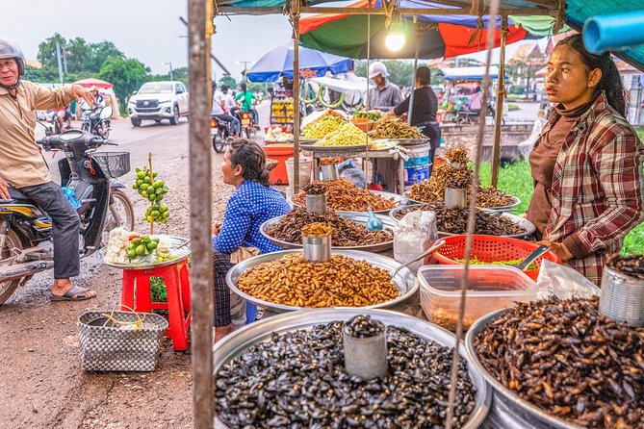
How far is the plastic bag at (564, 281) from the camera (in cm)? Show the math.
Opposite edges: (536, 288), (600, 288)
True size ≈ 24.5 cm
Size in the image = 600 - 536 = 64 px
Focal length ≈ 470 px
Depth = focal length * true size / size in the image = 470 * 24.5 / 64 = 179.9 cm
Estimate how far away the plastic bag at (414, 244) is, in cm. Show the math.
Opposite edges: (415, 210), (415, 271)
True size ≈ 32.7 cm
Size in the image = 271 - 210 = 61 px
Depth = focal length * true size / size in the image = 470 * 32.7 / 61 = 252.0 cm
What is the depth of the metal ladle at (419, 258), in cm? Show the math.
Opposite edges: (390, 276), (445, 240)
True size ≈ 31.5 cm
Size in the image = sqrt((445 - 390)^2 + (276 - 240)^2) = 66 px
Depth = focal length * true size / size in the image = 470 * 31.5 / 66 = 224.3 cm
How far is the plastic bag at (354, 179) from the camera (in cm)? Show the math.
Opposite edges: (341, 171), (365, 186)
True size ≈ 33.4 cm
Size in the image = sqrt((365 - 341)^2 + (186 - 171)^2) = 28 px
Depth = focal length * true size / size in the image = 470 * 33.4 / 28 = 560.6 cm
